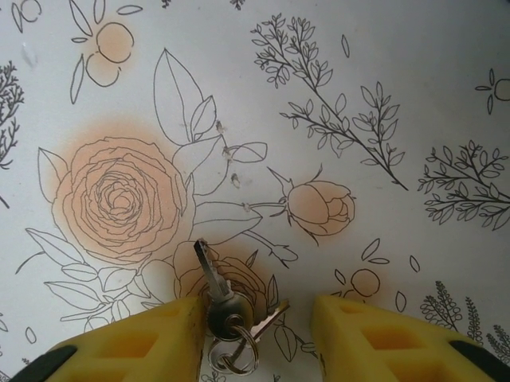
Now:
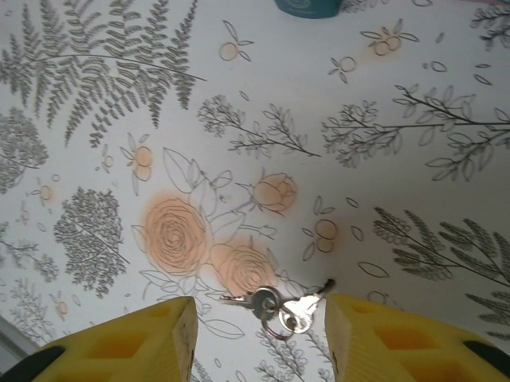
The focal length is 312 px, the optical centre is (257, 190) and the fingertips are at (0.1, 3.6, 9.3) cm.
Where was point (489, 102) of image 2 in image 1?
out of view
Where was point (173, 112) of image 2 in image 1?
[211, 1]
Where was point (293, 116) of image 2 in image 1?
[400, 118]
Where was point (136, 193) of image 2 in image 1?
[73, 99]
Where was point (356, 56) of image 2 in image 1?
out of view
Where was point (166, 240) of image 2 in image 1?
[104, 200]
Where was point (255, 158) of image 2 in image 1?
[316, 147]
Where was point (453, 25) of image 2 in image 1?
out of view
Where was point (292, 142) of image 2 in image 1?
[381, 152]
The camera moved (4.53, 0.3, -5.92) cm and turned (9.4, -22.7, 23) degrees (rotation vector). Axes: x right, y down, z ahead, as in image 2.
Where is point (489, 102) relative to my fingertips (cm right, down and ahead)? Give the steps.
Same point in image 1: out of view, so can't triangulate
Estimated depth ≈ 10.1 cm
Right of the camera = (x - centre x) × depth / focal length = (489 - 257) × 10.1 / 312 = 7.5 cm
Down from the camera = (y - centre y) × depth / focal length = (102 - 190) × 10.1 / 312 = -2.8 cm
Offset = (right, down, depth) - fingertips = (7.5, -2.8, 10.1) - (0.1, 3.6, 9.3) = (7.4, -6.4, 0.8) cm
Between the fingers? no
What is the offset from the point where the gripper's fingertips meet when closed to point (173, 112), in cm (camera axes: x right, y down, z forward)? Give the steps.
Same point in image 1: (211, 1)
Lens distortion: small
Corrected for the turn = (211, 1) rotated by (-9.4, 22.7, -23) degrees = (277, 73)
Parallax in x = 277 - 173 = 104 px
Pixels from centre = 277 - 257 = 20 px
Depth = (focal length × move right - pixels from centre × move ahead) / parallax = (312 × 4.53 - 20 × (-5.92)) / 104 = (1413.36 - (-118.4)) / 104 = 1531.76 / 104 = 14.7 cm
Right of the camera = (x - centre x) × depth / focal length = (173 - 257) × 14.7 / 312 = -4.0 cm
Down from the camera = (y - centre y) × depth / focal length = (112 - 190) × 14.7 / 312 = -3.7 cm
Offset = (right, down, depth) - fingertips = (-4.0, -3.7, 14.7) - (0.1, 3.6, 9.3) = (-4.1, -7.3, 5.4) cm
Between the fingers? no
